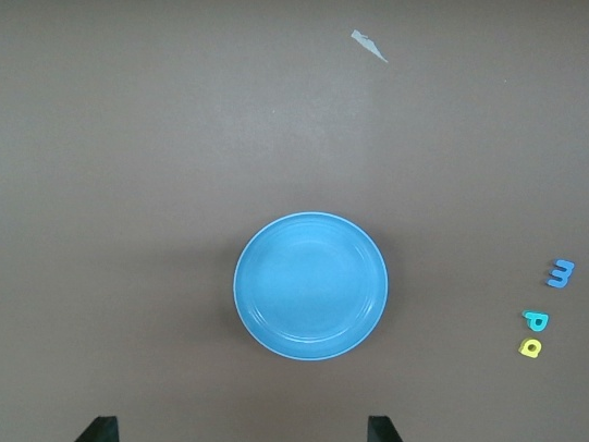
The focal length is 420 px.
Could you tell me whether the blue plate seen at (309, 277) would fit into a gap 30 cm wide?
yep
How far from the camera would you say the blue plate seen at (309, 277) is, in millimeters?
555
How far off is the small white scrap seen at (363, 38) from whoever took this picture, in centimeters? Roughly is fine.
50
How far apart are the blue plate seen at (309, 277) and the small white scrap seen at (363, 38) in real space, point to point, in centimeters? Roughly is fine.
30
